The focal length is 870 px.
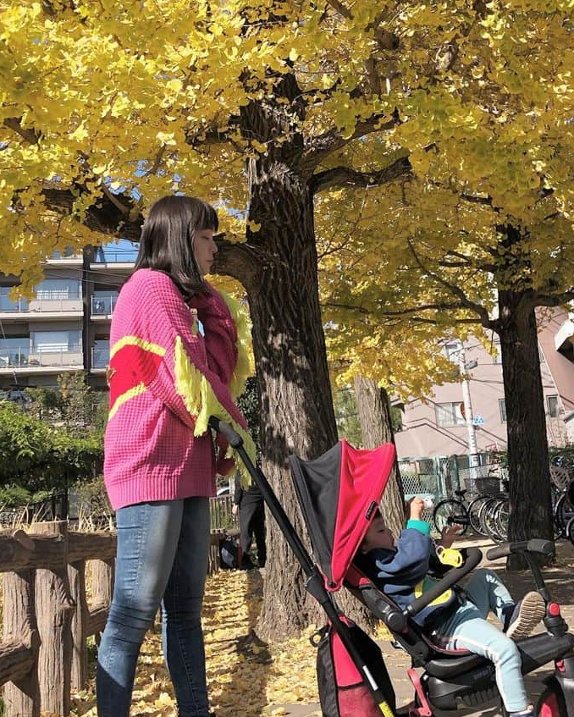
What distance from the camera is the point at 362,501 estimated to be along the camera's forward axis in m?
3.25

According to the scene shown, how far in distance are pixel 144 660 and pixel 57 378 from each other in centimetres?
4065

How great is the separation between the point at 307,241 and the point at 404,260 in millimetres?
3867

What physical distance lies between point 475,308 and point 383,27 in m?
6.10

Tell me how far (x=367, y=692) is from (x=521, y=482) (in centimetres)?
831

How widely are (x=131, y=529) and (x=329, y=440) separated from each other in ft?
11.4

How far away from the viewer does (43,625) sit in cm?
428

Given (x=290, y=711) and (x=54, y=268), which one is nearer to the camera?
(x=290, y=711)

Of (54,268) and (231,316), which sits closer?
(231,316)

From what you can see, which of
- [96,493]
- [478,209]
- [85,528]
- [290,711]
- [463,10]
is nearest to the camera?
[290,711]

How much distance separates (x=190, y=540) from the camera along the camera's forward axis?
3.16 metres

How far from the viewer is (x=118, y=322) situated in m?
3.03

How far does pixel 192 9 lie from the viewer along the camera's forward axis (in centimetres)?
437

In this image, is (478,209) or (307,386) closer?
(307,386)

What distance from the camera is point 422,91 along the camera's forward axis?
196 inches

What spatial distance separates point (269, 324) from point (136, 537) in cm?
365

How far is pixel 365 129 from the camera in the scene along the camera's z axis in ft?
20.2

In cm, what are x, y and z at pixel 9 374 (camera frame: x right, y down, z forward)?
(-1426, 80, 4506)

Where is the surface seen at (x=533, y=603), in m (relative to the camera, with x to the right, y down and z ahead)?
(0.90, 0.89, 3.31)

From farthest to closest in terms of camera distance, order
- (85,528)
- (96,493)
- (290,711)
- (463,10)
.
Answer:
(96,493)
(85,528)
(463,10)
(290,711)

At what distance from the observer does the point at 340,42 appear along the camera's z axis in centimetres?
549

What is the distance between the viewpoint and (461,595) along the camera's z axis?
3.42m

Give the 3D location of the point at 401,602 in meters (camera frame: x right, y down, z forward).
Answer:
(0.42, 0.90, 3.33)
